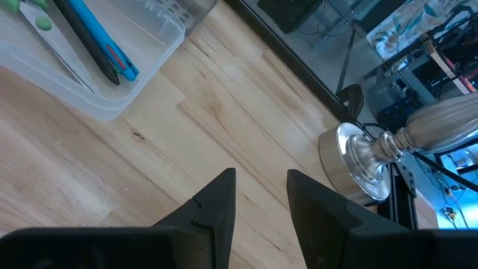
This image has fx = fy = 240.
<question>Which half of the picture would contain the blue pen at <118, 58>, left or right, after a flip that keeps the top and bottom edges where they are?</question>
<answer>right</answer>
<question>Moving sideways, through which edge could the blue pen at <118, 58> leave the frame only after the longer trip: right or left?</question>
<answer>right</answer>
<question>Suppose a hand presses on the camera-view left side of the dark pen at <75, 18> and shoves it sideways; will the dark pen at <75, 18> go toward the gripper or away from the gripper?</question>
<answer>toward the gripper</answer>
